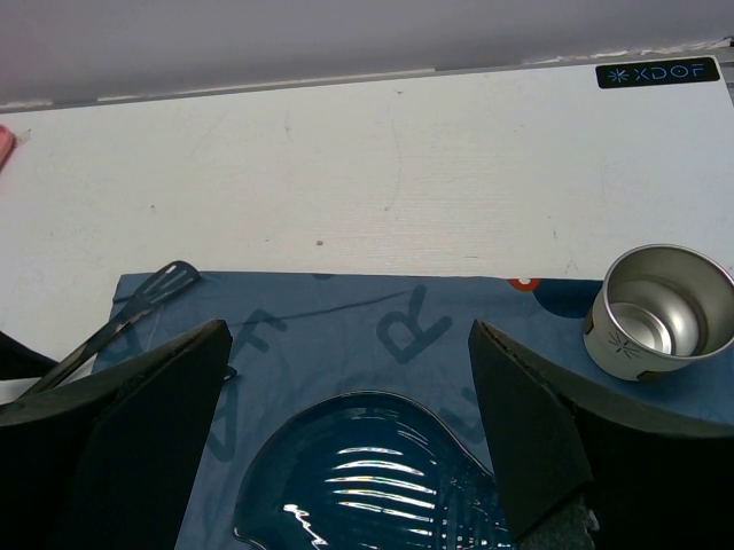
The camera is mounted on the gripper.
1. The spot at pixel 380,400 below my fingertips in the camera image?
yes
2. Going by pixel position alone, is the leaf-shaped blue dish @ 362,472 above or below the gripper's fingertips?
below
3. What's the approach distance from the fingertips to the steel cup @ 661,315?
112 mm
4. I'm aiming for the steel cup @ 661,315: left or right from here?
right
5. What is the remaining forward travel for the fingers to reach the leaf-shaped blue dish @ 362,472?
14 mm
